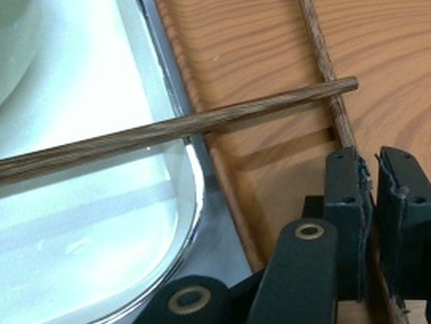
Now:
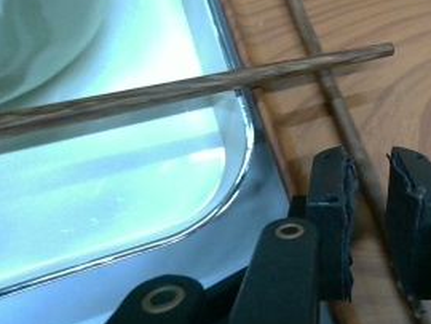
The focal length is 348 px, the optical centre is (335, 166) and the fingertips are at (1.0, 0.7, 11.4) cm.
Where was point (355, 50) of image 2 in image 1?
[315, 86]
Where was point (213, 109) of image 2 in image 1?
[163, 156]
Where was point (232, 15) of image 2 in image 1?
[181, 52]
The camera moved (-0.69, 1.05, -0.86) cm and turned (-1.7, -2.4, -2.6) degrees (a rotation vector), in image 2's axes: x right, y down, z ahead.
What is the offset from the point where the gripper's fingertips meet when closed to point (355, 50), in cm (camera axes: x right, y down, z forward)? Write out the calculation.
Match in image 1: (315, 86)
Lens distortion: small
Without the rotation = (315, 86) rotated by (1.7, 2.4, 2.6) degrees = (333, 75)
Disparity in y = 75 - 50 = 25 px
Pixels from centre = 75 - 166 = -91 px
Depth = (focal length * move down - pixels from centre * move ahead) / disparity = (348 * 1.05 - (-91) * (-0.86)) / 25 = (365.4 - 78.26) / 25 = 287.14 / 25 = 11.5 cm
Right of the camera = (x - centre x) * depth / focal length = (355 - 335) * 11.5 / 348 = 0.7 cm
Down from the camera = (y - centre y) * depth / focal length = (50 - 166) * 11.5 / 348 = -3.8 cm
Offset = (right, down, depth) - fingertips = (0.7, -3.8, 11.5) - (1.0, 0.7, 11.4) = (-0.3, -4.5, 0.1) cm
Is that point where the fingertips would close? no
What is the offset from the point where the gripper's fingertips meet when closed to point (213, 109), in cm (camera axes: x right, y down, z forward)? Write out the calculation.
Match in image 1: (163, 156)
Lens distortion: small
Without the rotation = (163, 156) rotated by (1.7, 2.4, 2.6) degrees = (181, 139)
Disparity in x = 181 - 213 = -32 px
Pixels from centre = 181 - 335 = -154 px
Depth = (focal length * move right - pixels from centre * move ahead) / disparity = (348 * (-0.69) - (-154) * (-0.86)) / (-32) = (-240.12 - 132.44) / (-32) = -372.56 / (-32) = 11.6 cm
Right of the camera = (x - centre x) * depth / focal length = (213 - 335) * 11.6 / 348 = -4.1 cm
Down from the camera = (y - centre y) * depth / focal length = (109 - 166) * 11.6 / 348 = -1.9 cm
Offset = (right, down, depth) - fingertips = (-4.1, -1.9, 11.6) - (1.0, 0.7, 11.4) = (-5.1, -2.6, 0.2) cm
Is that point where the fingertips would close? no
